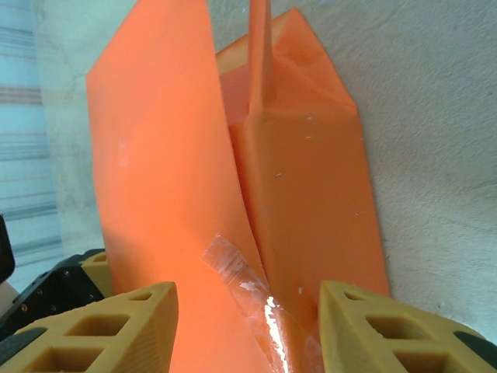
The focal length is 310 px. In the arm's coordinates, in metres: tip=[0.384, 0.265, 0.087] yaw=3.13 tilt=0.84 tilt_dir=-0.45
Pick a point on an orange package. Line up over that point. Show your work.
Orange package: at (237, 145)
Spot straight below the gripper: (248, 295)
Gap right in the picture ~ -0.003 m
Gap up in the picture ~ 0.046 m
Picture right, in the arm's axes = (cos(yaw), sin(yaw)) = (cos(3.13), sin(3.13)) = (-1.000, 0.012)
Picture up, in the arm's axes = (-sin(yaw), cos(yaw)) = (-0.012, -1.000)
Move = gap right * picture right + gap up * picture up = -0.003 * (-1.000, 0.012) + 0.046 * (-0.012, -1.000) = (0.002, -0.046) m
Target = tip + move = (0.384, 0.265) + (0.002, -0.046) = (0.386, 0.219) m
Distance to move = sqrt(0.002**2 + (-0.046)**2) = 0.046 m
Lined up to begin with (within 0.02 m)? 0.046 >= 0.02, so no
